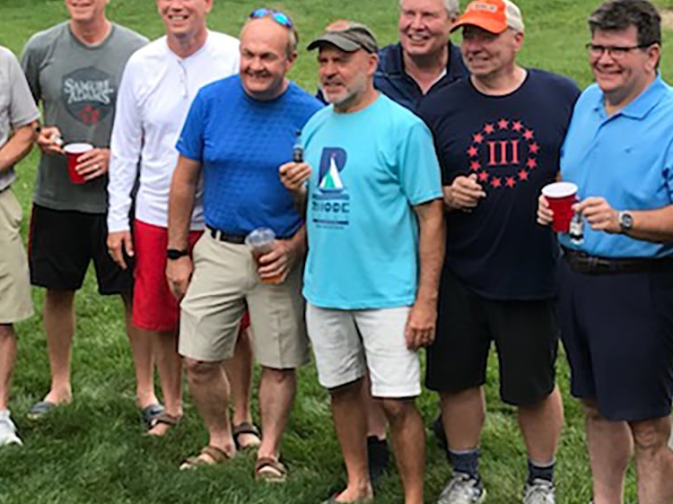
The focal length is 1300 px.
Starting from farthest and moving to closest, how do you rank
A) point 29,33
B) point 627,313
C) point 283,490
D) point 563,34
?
point 563,34
point 29,33
point 283,490
point 627,313

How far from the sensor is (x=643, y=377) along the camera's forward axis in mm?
4476

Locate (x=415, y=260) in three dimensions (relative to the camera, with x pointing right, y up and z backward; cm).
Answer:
(29, -3, -479)

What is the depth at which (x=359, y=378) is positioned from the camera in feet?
16.7

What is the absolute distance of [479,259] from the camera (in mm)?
4878

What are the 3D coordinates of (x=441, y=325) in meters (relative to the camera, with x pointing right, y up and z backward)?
(0.41, -0.29, -5.04)

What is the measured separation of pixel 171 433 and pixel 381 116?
2020 millimetres

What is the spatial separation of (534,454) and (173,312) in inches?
64.9

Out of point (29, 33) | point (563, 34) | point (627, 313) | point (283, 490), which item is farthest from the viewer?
point (563, 34)

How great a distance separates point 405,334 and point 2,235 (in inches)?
71.9

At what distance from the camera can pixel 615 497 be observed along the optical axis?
5086 mm

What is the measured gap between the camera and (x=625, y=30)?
168 inches

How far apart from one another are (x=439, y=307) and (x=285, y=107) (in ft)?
3.19

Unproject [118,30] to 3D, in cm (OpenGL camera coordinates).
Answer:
(-97, 99, -575)

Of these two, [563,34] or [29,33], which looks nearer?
[29,33]

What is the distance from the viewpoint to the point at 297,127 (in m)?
4.99

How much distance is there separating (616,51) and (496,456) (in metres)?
2.36

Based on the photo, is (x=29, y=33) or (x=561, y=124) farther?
(x=29, y=33)

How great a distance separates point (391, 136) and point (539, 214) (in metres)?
0.63

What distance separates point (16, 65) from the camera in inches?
210

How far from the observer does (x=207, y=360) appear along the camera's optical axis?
5.32 meters

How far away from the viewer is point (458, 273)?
195 inches

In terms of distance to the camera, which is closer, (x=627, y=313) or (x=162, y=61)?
(x=627, y=313)
